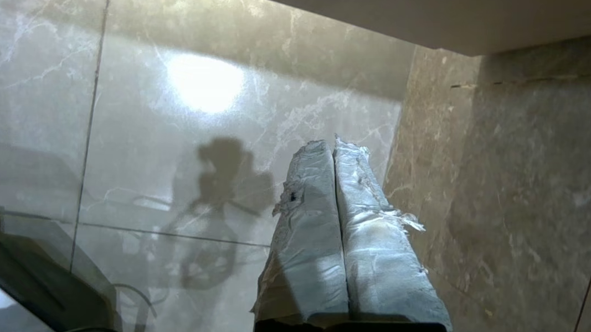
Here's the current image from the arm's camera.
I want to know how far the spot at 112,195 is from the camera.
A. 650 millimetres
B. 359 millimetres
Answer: A.
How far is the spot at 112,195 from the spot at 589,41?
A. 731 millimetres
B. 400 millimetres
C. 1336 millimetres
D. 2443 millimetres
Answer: A.
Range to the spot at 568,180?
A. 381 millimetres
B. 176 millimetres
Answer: A.
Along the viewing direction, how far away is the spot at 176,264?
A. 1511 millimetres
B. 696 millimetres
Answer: B.
